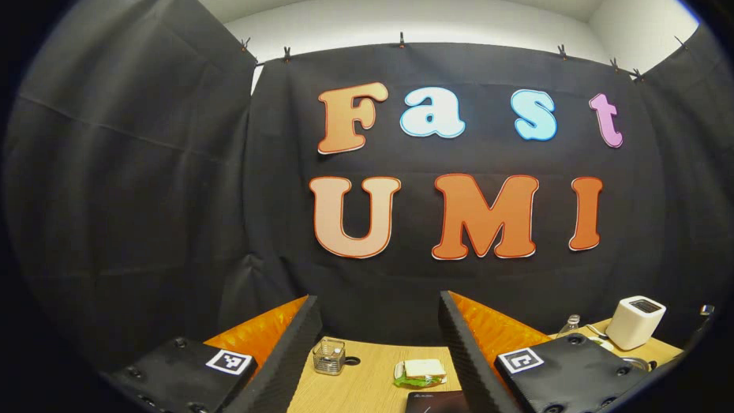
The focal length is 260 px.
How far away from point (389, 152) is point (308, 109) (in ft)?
1.395

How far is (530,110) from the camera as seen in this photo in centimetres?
72.9

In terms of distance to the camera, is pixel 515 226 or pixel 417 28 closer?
pixel 515 226

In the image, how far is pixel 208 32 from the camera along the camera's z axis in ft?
1.866

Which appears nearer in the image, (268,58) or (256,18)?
(268,58)

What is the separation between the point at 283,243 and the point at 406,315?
1.773 ft

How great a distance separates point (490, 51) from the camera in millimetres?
799

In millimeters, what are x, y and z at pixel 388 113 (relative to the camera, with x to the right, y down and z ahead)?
(80, -392, 878)

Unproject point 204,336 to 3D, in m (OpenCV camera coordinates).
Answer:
(-0.527, 0.495, 0.592)

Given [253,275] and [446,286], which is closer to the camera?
[446,286]

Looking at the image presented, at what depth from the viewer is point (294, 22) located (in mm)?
1888

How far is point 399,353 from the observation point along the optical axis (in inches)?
26.72

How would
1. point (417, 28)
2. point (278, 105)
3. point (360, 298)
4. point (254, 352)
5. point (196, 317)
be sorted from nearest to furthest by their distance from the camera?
point (254, 352)
point (196, 317)
point (360, 298)
point (278, 105)
point (417, 28)

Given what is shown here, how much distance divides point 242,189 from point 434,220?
2.402ft

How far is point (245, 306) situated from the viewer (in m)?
0.800

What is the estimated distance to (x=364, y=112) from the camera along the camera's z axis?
90.4 centimetres

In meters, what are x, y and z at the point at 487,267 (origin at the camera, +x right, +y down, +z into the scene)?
(0.392, 0.235, 0.745)

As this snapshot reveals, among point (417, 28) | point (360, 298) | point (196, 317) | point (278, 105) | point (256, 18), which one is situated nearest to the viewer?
point (196, 317)

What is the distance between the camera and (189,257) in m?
0.607

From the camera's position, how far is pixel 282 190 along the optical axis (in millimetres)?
947

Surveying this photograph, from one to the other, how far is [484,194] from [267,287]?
2.915 ft

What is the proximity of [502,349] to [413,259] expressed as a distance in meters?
0.743

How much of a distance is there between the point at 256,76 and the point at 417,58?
809mm
